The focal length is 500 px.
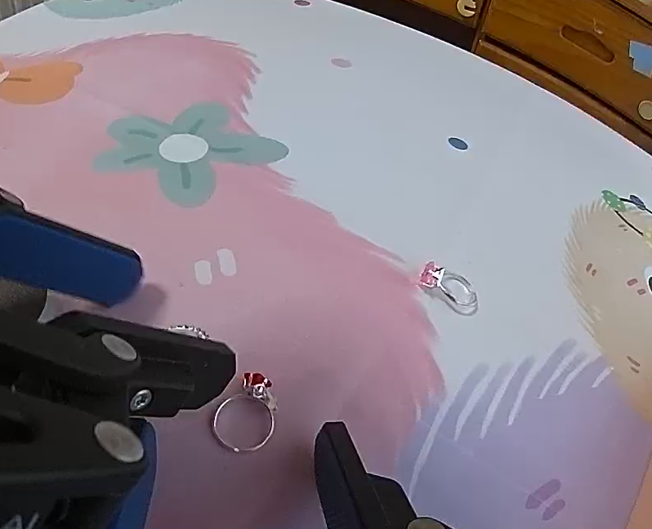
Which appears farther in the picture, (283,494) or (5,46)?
(5,46)

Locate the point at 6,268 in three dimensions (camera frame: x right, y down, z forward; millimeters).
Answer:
(-81, 0, 111)

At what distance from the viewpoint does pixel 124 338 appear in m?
0.085

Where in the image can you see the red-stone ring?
(247,413)

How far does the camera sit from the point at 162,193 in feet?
0.618

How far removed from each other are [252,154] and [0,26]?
0.261 metres

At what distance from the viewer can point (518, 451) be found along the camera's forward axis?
0.472 feet

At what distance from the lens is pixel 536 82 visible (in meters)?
0.751

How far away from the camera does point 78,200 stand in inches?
7.02

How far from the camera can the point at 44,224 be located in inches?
4.46

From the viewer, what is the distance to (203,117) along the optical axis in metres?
0.229

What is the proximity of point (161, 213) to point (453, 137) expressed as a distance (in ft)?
0.525

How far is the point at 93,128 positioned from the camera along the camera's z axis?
0.696 feet

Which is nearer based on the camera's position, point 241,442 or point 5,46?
point 241,442

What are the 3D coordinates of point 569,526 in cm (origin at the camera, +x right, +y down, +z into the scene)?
(8.0, 7.7, 12.9)

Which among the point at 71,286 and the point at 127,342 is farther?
the point at 71,286

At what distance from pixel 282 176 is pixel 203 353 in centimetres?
11.8

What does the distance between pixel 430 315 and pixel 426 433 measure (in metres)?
0.045
